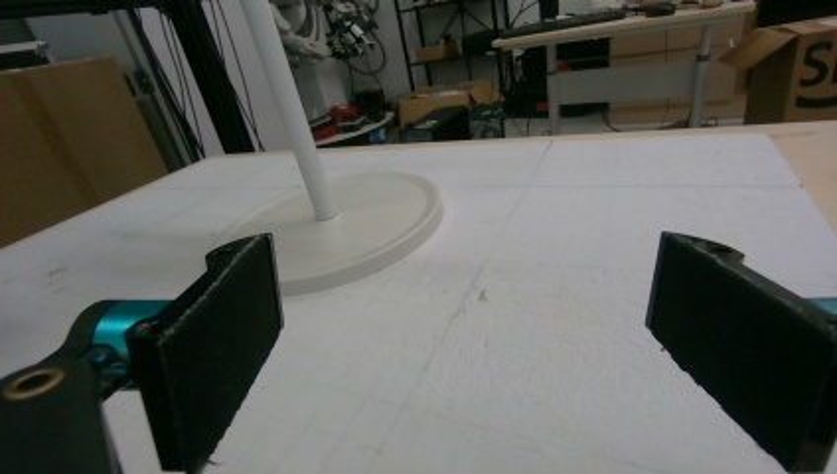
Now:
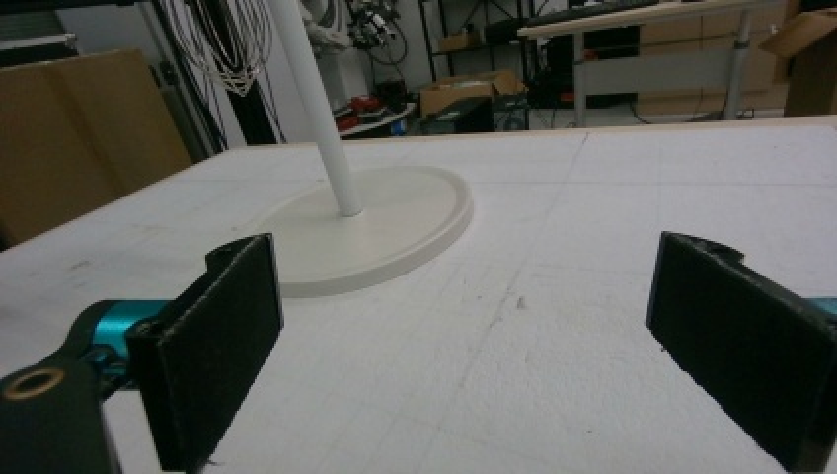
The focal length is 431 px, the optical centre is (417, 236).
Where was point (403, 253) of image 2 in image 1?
[375, 253]
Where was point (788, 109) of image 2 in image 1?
[747, 118]
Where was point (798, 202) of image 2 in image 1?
[731, 201]
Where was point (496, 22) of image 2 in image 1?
[472, 34]
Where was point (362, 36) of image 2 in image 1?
[340, 46]
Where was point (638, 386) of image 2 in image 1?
[582, 363]
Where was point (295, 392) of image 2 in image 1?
[272, 381]
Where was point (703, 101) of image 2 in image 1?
[670, 111]
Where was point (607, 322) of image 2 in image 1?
[558, 310]
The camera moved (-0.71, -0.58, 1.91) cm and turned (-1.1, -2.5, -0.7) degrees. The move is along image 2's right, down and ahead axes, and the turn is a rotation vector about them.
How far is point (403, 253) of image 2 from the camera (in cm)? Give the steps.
Match in image 1: (375, 253)
Lens distortion: small
Without the rotation = (375, 253) rotated by (1.1, 2.5, 0.7) degrees = (394, 244)
Shift in x = 394 − 403 = -9 px, too small to triangulate
Estimated depth ≈ 29.0 cm
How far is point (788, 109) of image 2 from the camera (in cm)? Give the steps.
Match in image 1: (747, 118)
Lens distortion: small
Without the rotation = (747, 118) rotated by (1.1, 2.5, 0.7) degrees = (781, 109)
Shift in x = 781 − 788 = -7 px, too small to triangulate
Estimated depth ≈ 153.7 cm
